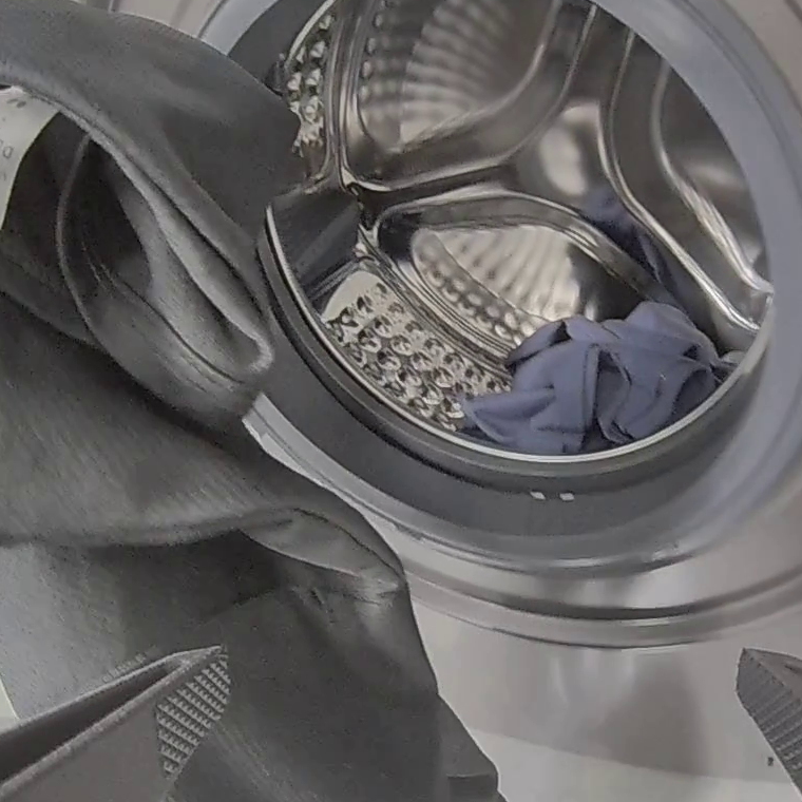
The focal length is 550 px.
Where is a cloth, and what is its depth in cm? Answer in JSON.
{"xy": [592, 389], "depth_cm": 34.4}
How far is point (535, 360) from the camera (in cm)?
43.1
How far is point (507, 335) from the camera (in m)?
0.564
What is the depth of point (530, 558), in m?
0.299
